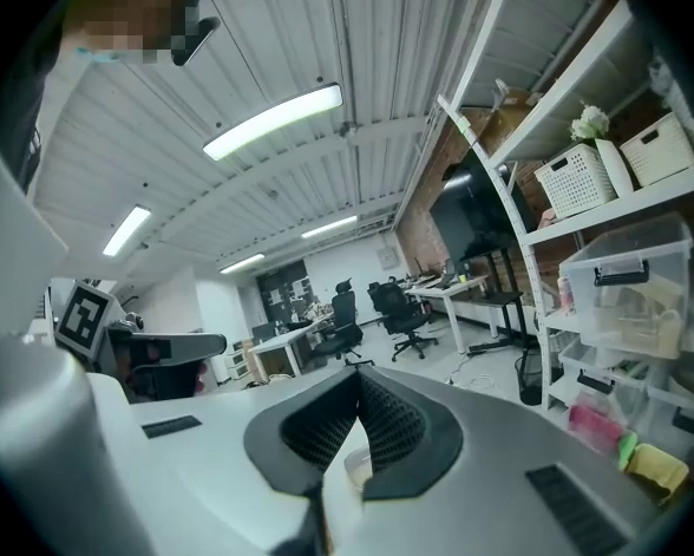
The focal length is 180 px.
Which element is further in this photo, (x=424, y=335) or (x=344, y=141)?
(x=424, y=335)

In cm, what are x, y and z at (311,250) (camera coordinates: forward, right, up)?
(448.6, -91.4, 68.6)

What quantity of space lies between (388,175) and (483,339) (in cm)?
301.9

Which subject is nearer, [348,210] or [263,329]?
[263,329]

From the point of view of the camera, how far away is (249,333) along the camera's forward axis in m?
4.451

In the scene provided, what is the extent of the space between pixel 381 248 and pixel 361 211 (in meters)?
1.096

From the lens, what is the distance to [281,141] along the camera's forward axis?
168.2cm

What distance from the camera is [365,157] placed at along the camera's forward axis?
238.7 cm

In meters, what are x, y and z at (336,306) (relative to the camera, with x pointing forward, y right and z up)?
(2.442, -0.139, -0.390)

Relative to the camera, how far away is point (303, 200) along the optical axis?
301.7cm

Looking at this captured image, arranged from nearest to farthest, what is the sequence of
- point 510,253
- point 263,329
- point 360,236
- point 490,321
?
point 510,253 < point 490,321 < point 263,329 < point 360,236

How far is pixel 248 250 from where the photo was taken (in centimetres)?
396.4

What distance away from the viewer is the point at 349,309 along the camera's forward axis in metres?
2.250

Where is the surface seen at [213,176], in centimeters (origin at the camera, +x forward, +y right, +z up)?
(174.5, -163.7, 122.4)

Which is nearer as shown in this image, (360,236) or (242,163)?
(242,163)

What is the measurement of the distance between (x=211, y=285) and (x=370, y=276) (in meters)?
3.826

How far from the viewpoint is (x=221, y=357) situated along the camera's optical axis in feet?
10.877

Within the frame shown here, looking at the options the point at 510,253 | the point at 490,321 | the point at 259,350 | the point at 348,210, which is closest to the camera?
the point at 510,253

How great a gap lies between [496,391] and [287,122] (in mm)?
2603

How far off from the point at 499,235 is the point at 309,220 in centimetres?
354.0

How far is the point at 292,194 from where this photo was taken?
274.0 centimetres

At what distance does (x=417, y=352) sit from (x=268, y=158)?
10.062 feet

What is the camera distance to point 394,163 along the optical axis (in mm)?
2667
